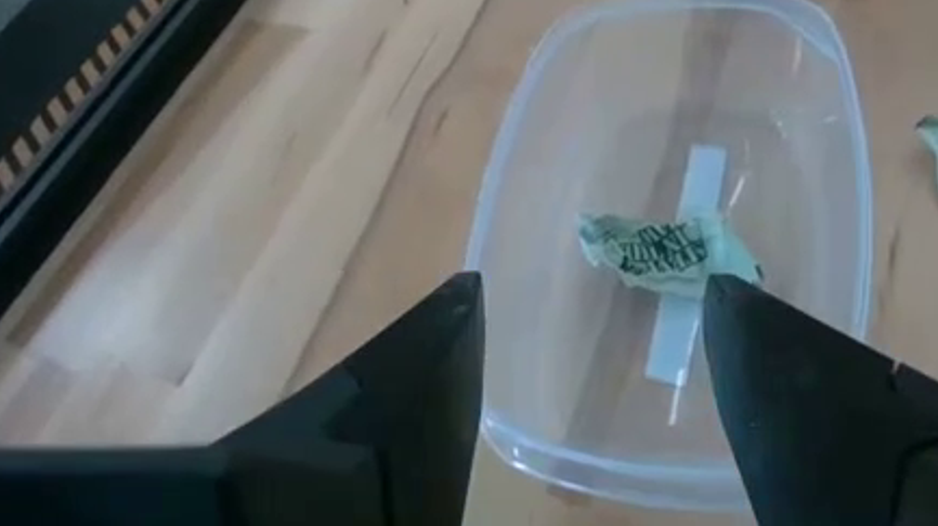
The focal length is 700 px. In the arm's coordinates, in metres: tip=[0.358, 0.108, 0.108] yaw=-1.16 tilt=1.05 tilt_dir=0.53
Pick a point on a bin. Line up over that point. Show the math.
Bin: at (646, 100)
Where the gripper would land: (650, 488)
Gap right in the image ≈ 0.013 m
Gap up in the image ≈ 0.132 m
Image right, in the arm's axes = (cos(yaw), sin(yaw)) = (cos(-1.16), sin(-1.16)) = (0.399, -0.917)
Image up, in the arm's axes = (-sin(yaw), cos(yaw)) = (0.917, 0.399)
Move = gap right × image right + gap up × image up = 0.013 × (0.399, -0.917) + 0.132 × (0.917, 0.399) = (0.126, 0.041) m
Goal = tip + move = (0.358, 0.108) + (0.126, 0.041) = (0.484, 0.149) m
Distance to move = √(0.126² + 0.041²) = 0.133 m
Already lined up (within 0.02 m)? 0.133 ≥ 0.02, so no
